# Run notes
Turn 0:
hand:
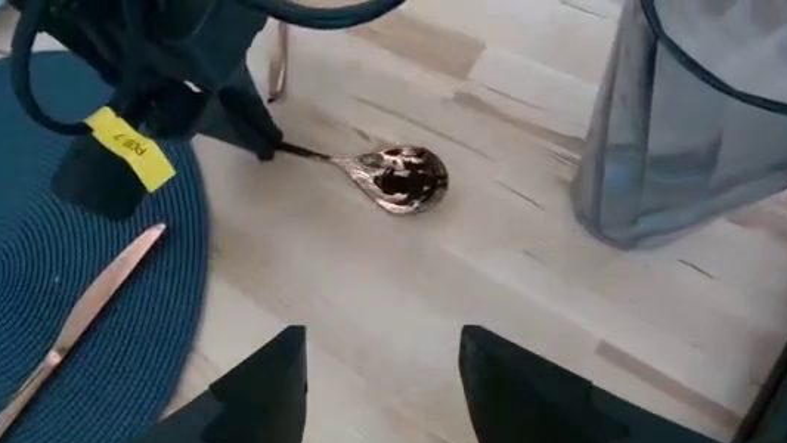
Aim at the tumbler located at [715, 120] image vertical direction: up
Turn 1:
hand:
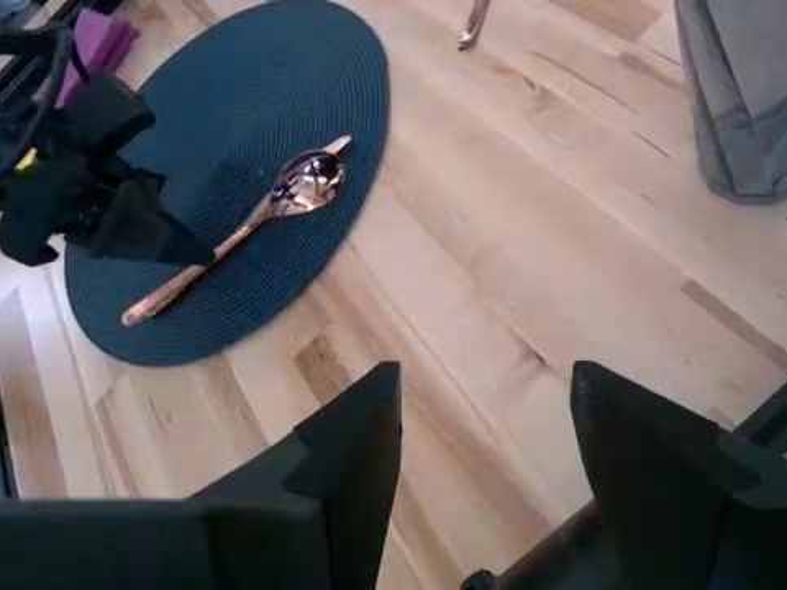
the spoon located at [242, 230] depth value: 443mm
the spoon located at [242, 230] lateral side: left
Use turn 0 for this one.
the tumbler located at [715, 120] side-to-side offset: right by 92mm
